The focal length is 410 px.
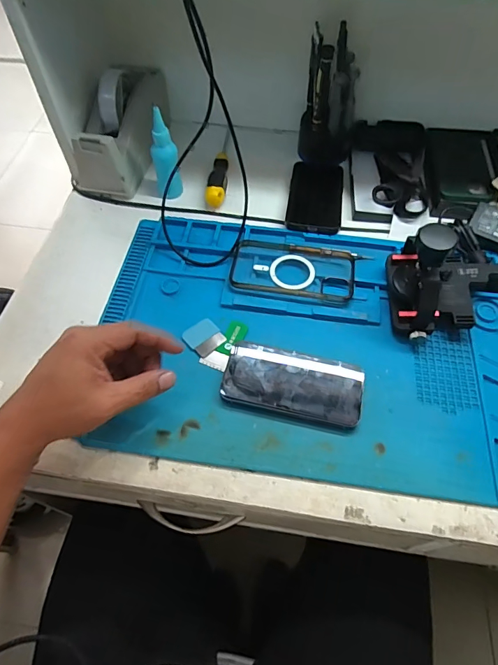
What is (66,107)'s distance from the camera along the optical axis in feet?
1.787

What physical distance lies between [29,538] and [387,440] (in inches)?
40.43

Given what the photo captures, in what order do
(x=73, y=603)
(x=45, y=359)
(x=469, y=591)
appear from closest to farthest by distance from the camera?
(x=45, y=359) → (x=73, y=603) → (x=469, y=591)

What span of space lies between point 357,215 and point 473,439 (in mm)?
327

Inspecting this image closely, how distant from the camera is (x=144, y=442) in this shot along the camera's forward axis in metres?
0.416

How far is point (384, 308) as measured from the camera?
49.7cm

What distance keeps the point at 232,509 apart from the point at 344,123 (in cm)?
54.3

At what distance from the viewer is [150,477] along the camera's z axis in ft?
1.310

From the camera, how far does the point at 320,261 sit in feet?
1.730

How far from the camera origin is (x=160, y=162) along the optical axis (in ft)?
1.839

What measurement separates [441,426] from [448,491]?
0.064 meters

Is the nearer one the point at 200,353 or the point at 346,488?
the point at 346,488

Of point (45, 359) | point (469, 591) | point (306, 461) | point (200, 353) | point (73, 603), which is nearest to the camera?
point (45, 359)

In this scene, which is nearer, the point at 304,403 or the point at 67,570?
the point at 304,403

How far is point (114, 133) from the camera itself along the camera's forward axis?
59.4 centimetres

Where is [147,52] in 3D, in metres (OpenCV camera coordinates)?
(-0.155, -0.425, 0.629)

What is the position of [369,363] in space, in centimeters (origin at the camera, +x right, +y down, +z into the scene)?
(13.4, 3.5, 45.8)

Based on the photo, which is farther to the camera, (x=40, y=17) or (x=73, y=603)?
(x=73, y=603)

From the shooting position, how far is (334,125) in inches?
23.67

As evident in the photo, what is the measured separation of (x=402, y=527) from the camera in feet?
1.242

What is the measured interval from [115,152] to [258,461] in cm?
44.0

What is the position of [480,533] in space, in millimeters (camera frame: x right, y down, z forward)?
(209, 181, 373)

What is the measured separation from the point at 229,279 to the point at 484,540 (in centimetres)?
37.4
